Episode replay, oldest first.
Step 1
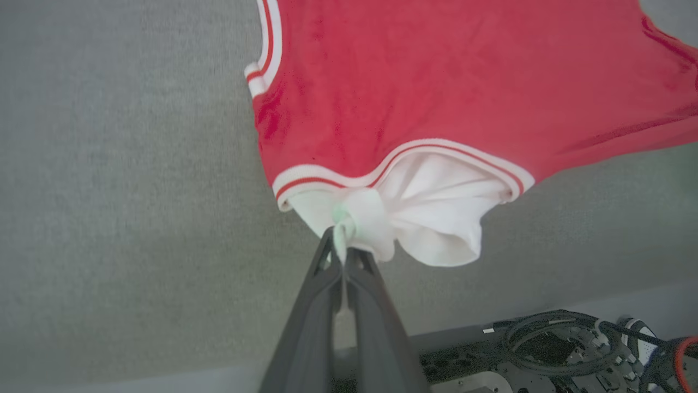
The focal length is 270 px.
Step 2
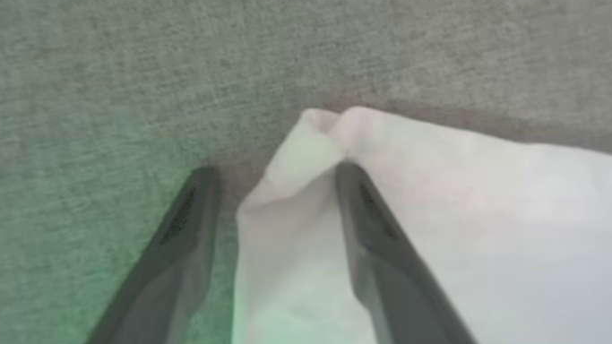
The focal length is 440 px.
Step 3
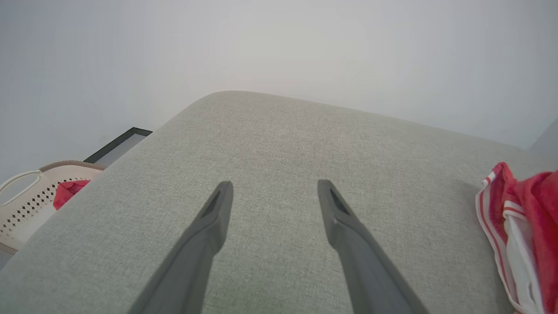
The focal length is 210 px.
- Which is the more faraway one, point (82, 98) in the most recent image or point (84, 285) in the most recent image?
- The more distant is point (82, 98) in the most recent image.
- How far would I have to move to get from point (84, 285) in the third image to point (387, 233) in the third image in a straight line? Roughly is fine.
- Around 27 cm.
